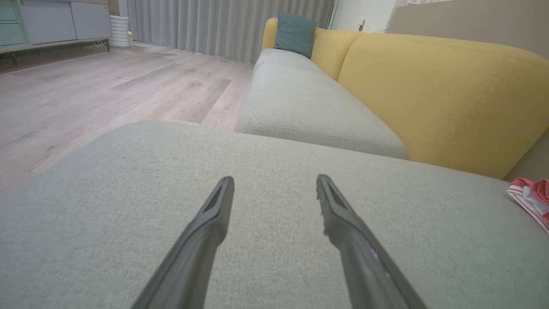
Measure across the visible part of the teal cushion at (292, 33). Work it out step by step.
Real span ≈ 43.4 cm
Edge pixels: (276, 31), (312, 37)
Span in the image = √((312 − 276)² + (37 − 31)²) = 36 px
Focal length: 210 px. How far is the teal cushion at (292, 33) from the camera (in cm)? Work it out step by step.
Depth = focal length × real span ÷ span in the image = 210 × 43.4 ÷ 36 = 253.2 cm
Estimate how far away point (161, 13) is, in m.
3.046
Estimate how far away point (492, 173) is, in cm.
63.8
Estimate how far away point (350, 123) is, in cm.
67.9
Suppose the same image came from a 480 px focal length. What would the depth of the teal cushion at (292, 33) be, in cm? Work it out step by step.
Depth = focal length × real span ÷ span in the image = 480 × 43.4 ÷ 36 = 578.7 cm
